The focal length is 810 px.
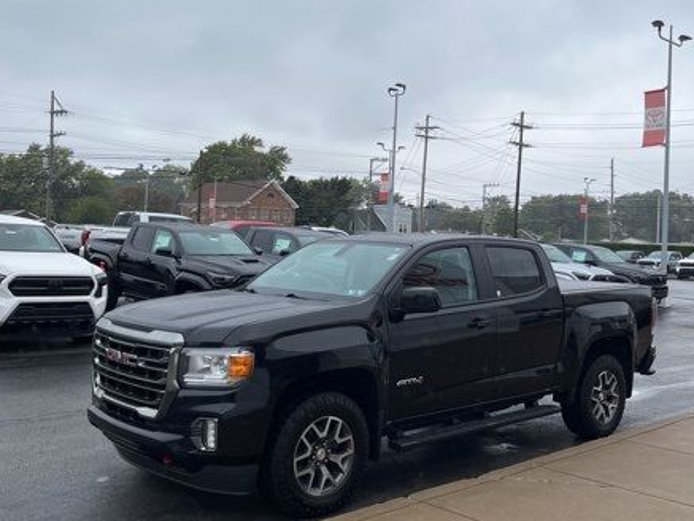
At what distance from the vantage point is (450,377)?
5796 mm

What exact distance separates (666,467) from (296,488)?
2.99 metres

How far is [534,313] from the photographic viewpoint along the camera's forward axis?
6513mm

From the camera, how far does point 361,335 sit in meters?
5.20

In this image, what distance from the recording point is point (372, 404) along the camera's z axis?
532cm

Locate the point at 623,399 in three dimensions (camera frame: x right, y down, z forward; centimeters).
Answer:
(256, 129, 747)

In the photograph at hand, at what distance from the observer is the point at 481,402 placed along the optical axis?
6.11 metres

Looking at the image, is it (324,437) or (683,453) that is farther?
(683,453)

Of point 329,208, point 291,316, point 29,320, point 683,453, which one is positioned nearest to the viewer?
point 291,316

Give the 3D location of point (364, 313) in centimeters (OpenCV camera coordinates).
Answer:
(11, 35, 527)

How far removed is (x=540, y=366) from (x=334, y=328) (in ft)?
7.47

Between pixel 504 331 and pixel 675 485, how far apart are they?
5.27ft

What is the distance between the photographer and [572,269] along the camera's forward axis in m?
21.3

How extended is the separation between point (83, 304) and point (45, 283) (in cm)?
57

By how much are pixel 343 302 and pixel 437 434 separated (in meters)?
1.18

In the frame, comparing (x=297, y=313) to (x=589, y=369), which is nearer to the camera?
(x=297, y=313)

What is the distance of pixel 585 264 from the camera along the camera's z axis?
75.2 ft

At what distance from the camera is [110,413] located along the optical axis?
5282 millimetres

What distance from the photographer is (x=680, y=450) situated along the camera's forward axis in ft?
21.8

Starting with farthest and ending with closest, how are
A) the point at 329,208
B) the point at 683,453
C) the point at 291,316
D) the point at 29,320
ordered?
the point at 329,208
the point at 29,320
the point at 683,453
the point at 291,316

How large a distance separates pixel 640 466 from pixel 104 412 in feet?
12.9

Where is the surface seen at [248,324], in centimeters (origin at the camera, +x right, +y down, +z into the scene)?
(-58, 38, 482)

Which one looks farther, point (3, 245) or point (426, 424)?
point (3, 245)
